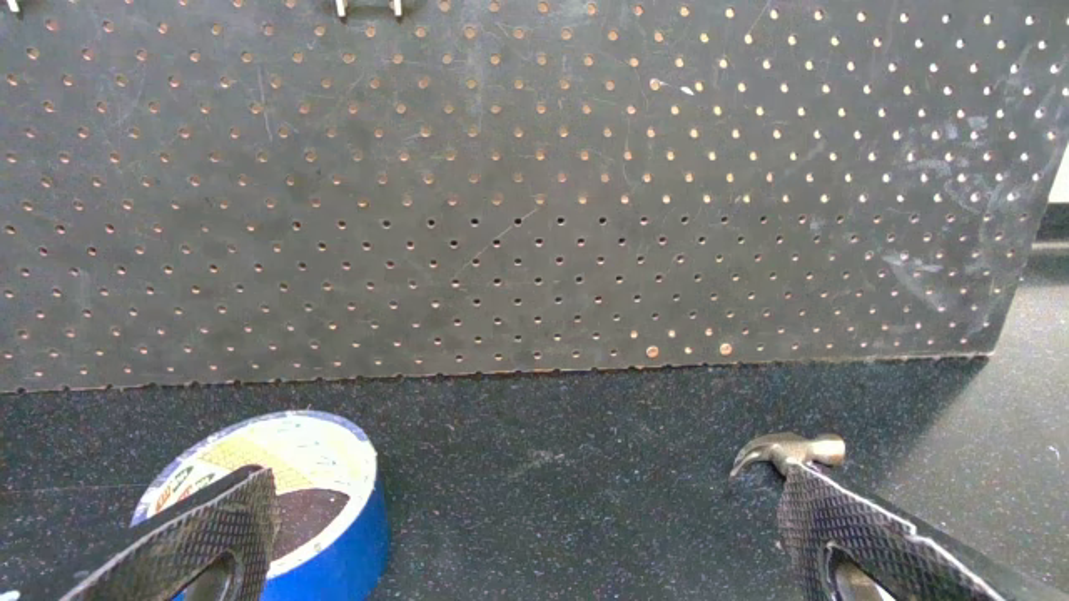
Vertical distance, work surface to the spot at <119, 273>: 8.4 centimeters
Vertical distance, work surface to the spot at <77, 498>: 0.0 centimeters
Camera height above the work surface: 23.2 centimeters
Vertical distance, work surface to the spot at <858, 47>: 21.1 centimeters
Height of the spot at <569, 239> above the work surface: 9.9 centimeters
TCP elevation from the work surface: 15.7 centimeters
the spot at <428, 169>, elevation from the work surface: 14.4 centimeters
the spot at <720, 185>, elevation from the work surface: 13.2 centimeters
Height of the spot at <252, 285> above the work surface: 7.3 centimeters
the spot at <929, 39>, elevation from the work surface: 21.5 centimeters
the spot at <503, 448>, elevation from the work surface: 0.0 centimeters
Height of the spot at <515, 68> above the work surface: 19.9 centimeters
